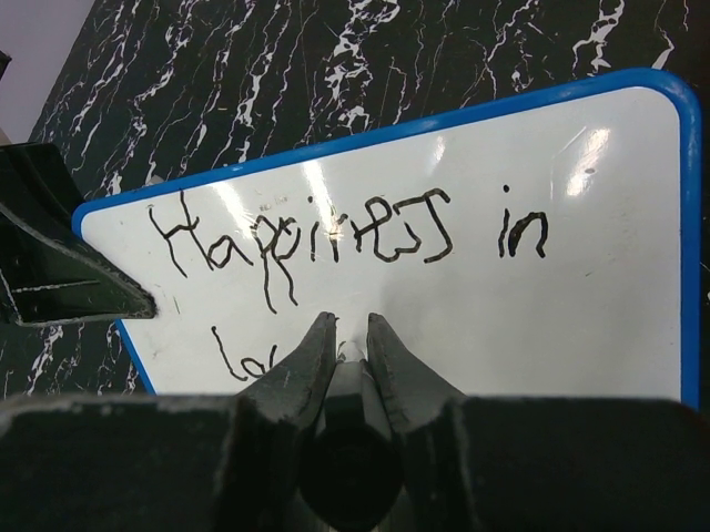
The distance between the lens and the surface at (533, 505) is 3 cm.
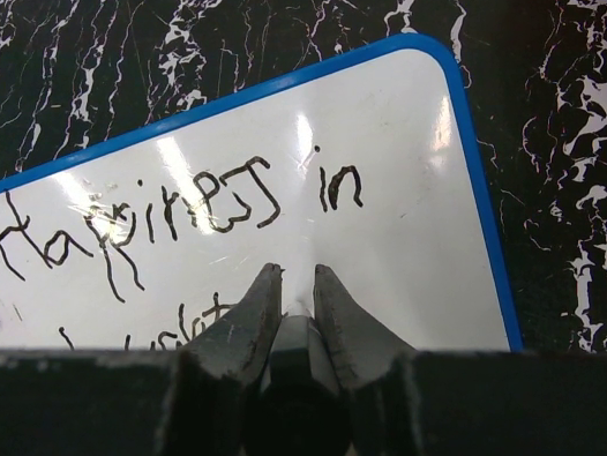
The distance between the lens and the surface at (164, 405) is 3 cm.
